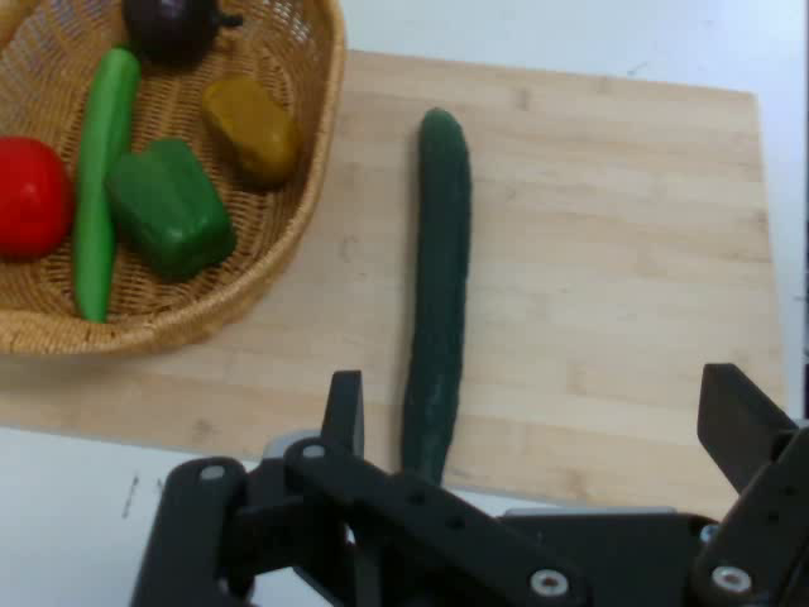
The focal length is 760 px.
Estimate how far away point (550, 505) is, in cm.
47.2
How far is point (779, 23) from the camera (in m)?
0.677
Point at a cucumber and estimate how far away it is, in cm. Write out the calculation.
Location: (445, 173)
Endpoints: (416, 295), (464, 298)
Size in the image = sqrt((464 - 416)^2 + (298 - 295)^2) = 48 px
Actual size: about 3.2 cm
Distance from the camera = focal length * actual size / size in the image = 760 * 3.2 / 48 = 50.7 cm
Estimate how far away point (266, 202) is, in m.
0.565
